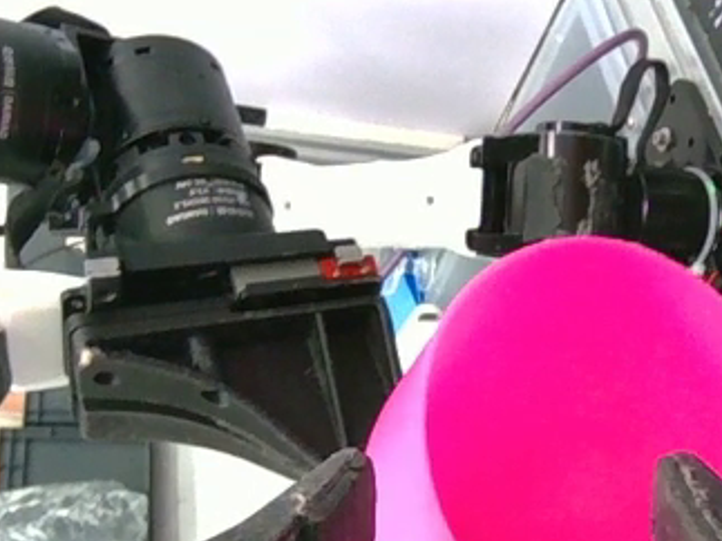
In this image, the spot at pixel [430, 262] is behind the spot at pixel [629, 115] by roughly 41.3 centimeters.
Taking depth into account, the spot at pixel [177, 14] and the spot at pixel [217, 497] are 179.8 centimeters apart.
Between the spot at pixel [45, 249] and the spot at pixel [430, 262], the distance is 70.4 centimeters.
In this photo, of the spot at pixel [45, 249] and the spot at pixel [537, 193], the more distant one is the spot at pixel [537, 193].
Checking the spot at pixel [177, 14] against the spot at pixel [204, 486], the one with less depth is the spot at pixel [177, 14].
